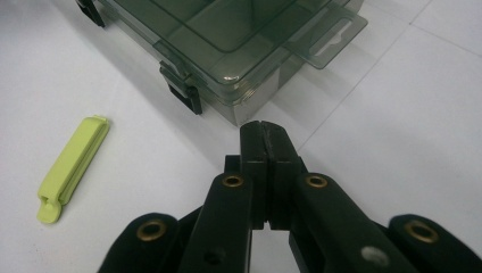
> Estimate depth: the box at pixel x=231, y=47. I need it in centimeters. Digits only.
11.5
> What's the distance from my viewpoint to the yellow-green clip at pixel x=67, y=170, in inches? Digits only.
5.5
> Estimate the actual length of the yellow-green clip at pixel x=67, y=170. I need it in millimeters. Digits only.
67
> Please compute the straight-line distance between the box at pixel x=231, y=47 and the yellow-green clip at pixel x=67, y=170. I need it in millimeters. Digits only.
115
